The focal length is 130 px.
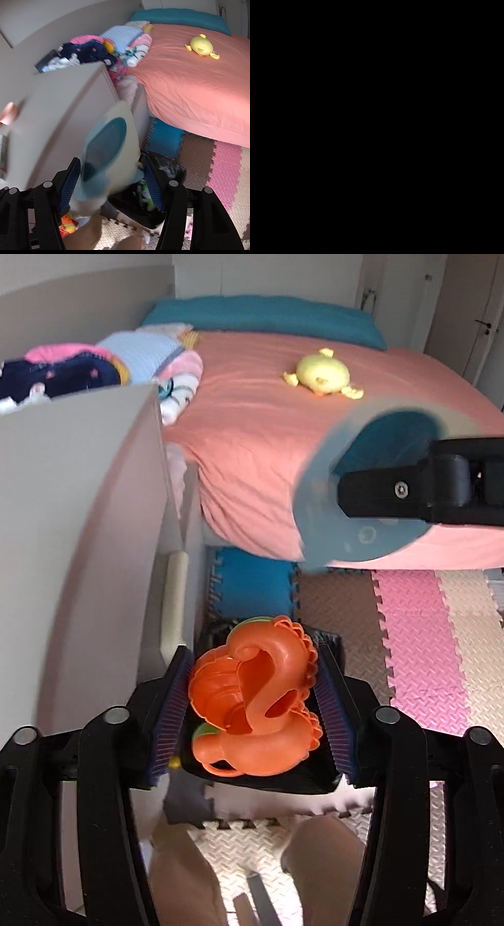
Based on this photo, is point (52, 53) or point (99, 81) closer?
point (99, 81)

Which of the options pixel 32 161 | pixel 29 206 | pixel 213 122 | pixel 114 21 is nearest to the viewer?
pixel 29 206

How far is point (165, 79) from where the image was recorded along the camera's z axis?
67.2cm

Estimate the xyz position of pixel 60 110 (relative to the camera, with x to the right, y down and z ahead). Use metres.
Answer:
(-0.151, -0.036, 0.271)

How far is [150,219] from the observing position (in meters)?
0.539

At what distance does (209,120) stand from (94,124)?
0.720 meters

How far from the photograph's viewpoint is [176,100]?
2.334 ft

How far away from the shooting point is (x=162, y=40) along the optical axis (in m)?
0.926

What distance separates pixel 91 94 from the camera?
33.3 centimetres

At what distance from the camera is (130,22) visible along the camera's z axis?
120.9 cm

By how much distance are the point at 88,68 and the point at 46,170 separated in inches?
12.16

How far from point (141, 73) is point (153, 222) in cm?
85.4

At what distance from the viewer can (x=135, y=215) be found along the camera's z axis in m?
0.543

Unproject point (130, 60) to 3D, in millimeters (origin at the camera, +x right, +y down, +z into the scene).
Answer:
(41, -408, 727)

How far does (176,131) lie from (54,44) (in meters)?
1.120

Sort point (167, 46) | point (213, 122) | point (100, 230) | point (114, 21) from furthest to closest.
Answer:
point (114, 21)
point (167, 46)
point (213, 122)
point (100, 230)

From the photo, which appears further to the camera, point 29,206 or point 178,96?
point 178,96

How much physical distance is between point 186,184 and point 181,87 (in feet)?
2.087

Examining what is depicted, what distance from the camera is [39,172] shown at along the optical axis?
21.3 cm

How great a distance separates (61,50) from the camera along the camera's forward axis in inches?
23.42

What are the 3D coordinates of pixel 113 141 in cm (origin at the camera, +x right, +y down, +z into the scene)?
(-1.0, 1.3, 10.4)

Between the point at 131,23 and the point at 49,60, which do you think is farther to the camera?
the point at 131,23

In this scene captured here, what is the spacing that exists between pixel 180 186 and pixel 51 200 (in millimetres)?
80
